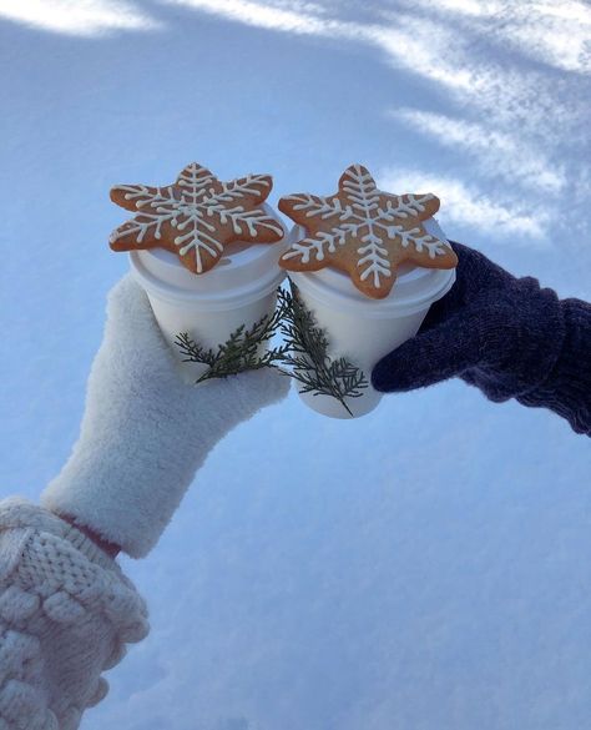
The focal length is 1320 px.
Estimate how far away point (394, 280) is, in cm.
70.1
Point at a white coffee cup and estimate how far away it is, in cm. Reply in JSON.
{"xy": [365, 318], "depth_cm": 71.9}
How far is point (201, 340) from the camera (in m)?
0.750
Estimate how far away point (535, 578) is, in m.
0.970
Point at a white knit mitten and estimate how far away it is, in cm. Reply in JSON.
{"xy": [146, 427], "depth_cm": 71.9}
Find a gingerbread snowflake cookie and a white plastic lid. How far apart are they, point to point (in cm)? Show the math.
Gingerbread snowflake cookie: pixel (364, 232), depth ≈ 72.5 cm
White plastic lid: pixel (399, 296), depth ≈ 71.7 cm
Gap across the image ≈ 4.0 cm
Depth gap = 72.5 − 71.7 = 0.8 cm
Total distance = √(gap across the image² + depth gap²) = √(4.0² + 0.8²) = 4.1 cm
